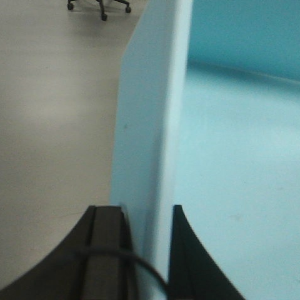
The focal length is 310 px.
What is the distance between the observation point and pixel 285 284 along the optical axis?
21.4 centimetres

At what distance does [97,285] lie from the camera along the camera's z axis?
7.5 cm

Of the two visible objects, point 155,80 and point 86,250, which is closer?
point 86,250

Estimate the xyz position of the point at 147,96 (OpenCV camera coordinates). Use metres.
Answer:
(-0.001, -0.023, 0.131)

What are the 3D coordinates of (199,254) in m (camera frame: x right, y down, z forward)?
(0.013, 0.028, 0.086)

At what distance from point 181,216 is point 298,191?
151 millimetres

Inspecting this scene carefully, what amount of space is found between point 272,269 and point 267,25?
16.2cm

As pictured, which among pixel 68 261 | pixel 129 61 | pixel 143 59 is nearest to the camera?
pixel 68 261

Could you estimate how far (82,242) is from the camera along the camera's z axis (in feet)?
0.293

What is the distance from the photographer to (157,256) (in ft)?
0.272

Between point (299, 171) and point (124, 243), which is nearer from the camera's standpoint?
point (124, 243)

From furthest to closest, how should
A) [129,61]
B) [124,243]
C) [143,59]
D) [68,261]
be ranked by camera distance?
1. [129,61]
2. [143,59]
3. [124,243]
4. [68,261]

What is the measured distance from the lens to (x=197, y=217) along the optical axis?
0.698 feet

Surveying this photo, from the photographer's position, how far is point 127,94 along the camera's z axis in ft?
0.592

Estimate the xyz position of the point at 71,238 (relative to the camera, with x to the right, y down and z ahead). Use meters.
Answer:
(-0.023, 0.026, 0.091)

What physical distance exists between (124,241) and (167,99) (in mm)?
48

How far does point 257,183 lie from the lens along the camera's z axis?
0.716ft

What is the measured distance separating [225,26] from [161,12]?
11.1 cm

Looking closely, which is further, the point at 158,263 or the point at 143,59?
the point at 143,59

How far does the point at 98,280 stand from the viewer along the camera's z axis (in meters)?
0.076

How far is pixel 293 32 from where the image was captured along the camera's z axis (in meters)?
0.219

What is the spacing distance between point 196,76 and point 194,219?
0.344ft

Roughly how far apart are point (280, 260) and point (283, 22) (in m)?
0.158
